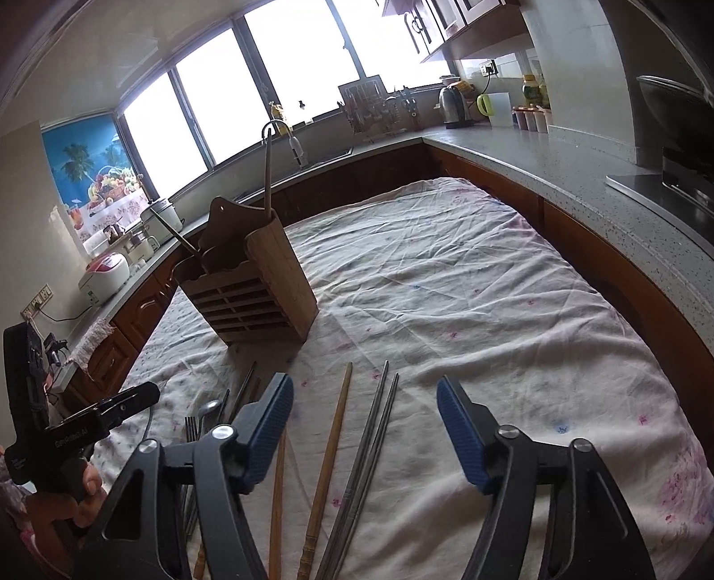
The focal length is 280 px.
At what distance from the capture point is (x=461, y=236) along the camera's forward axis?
1.264 feet

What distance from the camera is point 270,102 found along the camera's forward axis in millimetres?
1485

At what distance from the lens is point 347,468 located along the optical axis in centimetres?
17.7

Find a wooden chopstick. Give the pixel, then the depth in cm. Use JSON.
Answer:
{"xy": [330, 445], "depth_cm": 19.7}

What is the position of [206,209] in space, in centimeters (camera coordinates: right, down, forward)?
(-119.7, -65.7, 190.6)

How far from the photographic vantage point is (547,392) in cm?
16.3

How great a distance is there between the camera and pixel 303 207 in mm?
1343

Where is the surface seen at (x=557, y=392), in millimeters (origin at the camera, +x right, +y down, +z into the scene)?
(153, 76, 158)

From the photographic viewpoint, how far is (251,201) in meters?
1.30

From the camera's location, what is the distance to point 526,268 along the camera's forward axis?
0.900 feet

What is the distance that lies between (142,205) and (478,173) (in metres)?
2.50

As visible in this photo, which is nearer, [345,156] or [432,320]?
[432,320]

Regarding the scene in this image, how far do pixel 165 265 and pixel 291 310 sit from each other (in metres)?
1.35

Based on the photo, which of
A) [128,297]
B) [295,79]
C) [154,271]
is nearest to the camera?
[128,297]

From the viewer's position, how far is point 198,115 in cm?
161.1

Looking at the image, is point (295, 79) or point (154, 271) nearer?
point (154, 271)

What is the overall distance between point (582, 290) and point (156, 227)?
83.60 inches

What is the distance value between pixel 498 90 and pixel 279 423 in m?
1.70

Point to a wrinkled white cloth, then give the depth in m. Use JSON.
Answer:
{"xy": [491, 290], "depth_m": 0.272}

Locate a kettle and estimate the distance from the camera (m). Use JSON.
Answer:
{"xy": [452, 106], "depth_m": 1.064}
